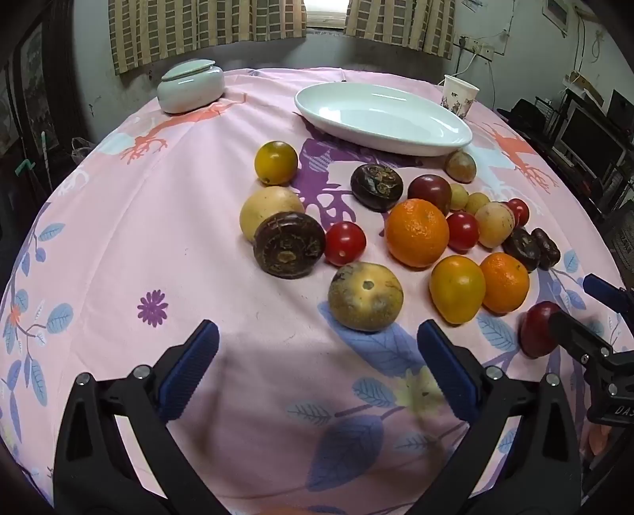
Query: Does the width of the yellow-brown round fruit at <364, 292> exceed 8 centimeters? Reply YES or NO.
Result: NO
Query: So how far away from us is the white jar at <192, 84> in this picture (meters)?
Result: Maybe 0.310 meters.
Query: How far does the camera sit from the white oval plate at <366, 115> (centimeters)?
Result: It's about 31.8 centimeters away.
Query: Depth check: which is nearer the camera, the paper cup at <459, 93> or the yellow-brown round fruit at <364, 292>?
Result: The yellow-brown round fruit is in front.
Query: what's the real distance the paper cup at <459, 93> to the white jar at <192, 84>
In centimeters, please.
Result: I get 47.1 centimeters.
